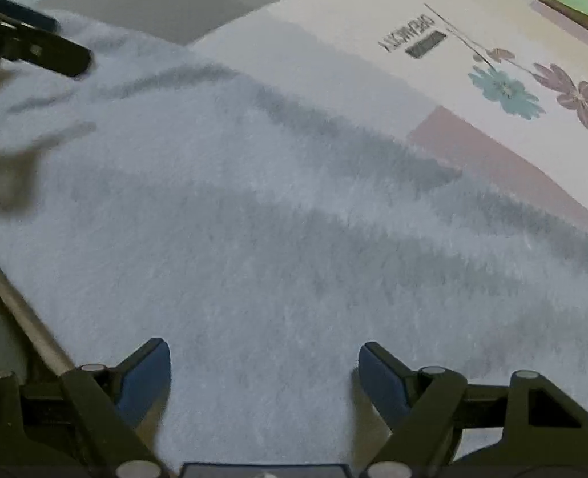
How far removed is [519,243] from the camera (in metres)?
0.213

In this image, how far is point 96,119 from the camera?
0.238 meters

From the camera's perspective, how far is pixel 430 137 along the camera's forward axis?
0.268 m

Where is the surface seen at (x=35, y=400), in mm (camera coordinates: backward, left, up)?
(-77, 57, -36)

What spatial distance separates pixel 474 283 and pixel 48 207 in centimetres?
22.3

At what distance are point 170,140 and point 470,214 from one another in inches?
6.82

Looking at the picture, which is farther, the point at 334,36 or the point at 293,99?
the point at 334,36

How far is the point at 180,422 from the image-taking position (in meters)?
0.150

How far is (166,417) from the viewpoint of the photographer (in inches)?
5.93

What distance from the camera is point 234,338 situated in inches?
6.80

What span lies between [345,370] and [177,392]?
0.227ft

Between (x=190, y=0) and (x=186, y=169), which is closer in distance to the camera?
(x=186, y=169)

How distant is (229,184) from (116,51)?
163 millimetres

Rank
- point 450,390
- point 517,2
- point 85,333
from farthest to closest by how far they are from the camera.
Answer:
point 517,2 → point 85,333 → point 450,390

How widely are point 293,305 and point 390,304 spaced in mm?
44

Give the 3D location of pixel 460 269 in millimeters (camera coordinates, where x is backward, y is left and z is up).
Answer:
(-200, -83, -15)

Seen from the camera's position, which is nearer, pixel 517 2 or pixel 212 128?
pixel 212 128

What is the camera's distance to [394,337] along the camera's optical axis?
17.9 centimetres

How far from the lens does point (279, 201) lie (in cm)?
21.3

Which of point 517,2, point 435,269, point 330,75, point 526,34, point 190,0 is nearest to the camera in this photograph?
point 435,269

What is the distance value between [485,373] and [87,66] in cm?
24.5

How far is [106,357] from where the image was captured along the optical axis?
16.0 centimetres

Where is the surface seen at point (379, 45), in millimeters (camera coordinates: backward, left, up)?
(-330, -74, 164)
